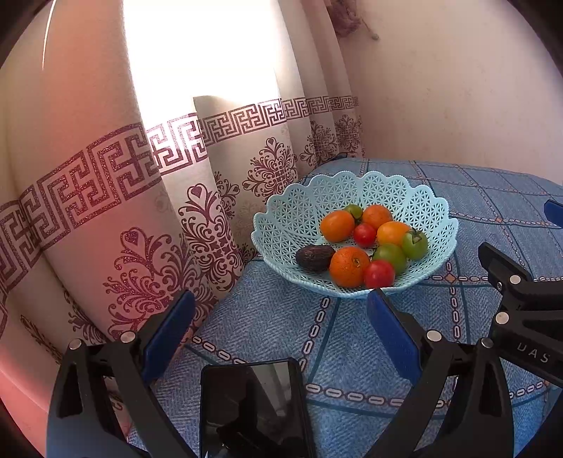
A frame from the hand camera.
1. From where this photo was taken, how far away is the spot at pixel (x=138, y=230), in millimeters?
about 133 mm
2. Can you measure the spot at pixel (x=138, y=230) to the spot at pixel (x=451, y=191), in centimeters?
about 44.2 cm
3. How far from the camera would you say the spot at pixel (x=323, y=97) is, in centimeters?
about 52.4 cm
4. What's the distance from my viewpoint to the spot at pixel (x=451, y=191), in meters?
about 0.289 m
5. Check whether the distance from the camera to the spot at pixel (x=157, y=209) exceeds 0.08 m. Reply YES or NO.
YES
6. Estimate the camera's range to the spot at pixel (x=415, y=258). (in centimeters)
about 17.5 cm
